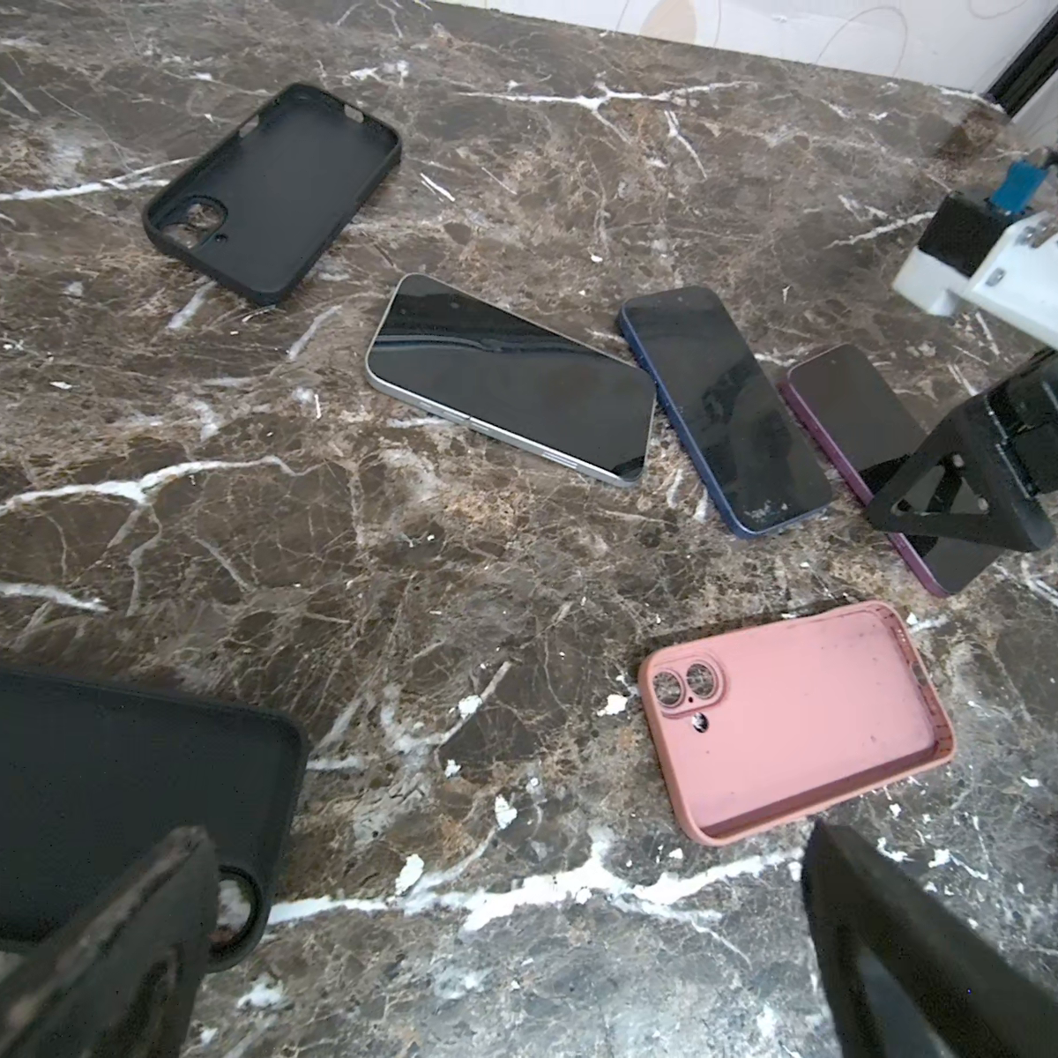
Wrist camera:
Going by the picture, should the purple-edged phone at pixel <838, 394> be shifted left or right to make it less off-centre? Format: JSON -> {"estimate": "left"}
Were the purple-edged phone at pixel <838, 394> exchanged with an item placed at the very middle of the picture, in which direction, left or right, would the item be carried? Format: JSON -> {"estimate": "right"}
